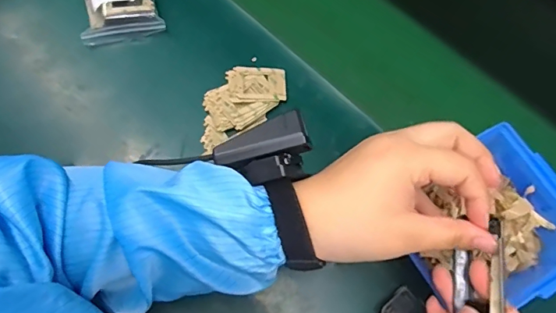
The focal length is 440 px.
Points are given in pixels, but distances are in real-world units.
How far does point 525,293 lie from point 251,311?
0.215m

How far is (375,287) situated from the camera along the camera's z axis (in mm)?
414

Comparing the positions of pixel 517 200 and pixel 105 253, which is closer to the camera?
pixel 105 253

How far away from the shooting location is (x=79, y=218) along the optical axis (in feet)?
1.012

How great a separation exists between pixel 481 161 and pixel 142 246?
23.4cm

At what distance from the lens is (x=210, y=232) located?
0.973ft

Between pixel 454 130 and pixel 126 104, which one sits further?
pixel 126 104

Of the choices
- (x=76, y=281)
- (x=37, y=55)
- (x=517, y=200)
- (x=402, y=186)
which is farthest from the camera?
(x=37, y=55)

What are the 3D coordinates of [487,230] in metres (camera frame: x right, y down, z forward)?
(0.132, 0.045, 0.303)

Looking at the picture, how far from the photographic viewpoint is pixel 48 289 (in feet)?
0.798

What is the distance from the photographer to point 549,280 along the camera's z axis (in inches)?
14.52

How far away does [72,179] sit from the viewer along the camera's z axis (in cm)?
32.2

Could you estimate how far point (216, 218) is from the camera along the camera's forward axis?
0.285m

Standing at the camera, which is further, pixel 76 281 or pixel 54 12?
pixel 54 12

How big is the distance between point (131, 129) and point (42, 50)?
0.143 meters

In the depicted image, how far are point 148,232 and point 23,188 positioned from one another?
8.8cm

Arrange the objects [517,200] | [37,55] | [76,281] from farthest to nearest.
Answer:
[37,55]
[517,200]
[76,281]

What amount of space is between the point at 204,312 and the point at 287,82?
0.771ft

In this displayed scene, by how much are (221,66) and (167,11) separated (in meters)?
0.088

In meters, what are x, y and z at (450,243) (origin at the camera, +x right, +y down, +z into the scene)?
(0.106, 0.053, 0.297)

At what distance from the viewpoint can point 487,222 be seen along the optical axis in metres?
0.301

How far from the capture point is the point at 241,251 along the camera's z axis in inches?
11.78

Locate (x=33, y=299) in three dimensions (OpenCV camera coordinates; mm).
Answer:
(-130, 75, 227)
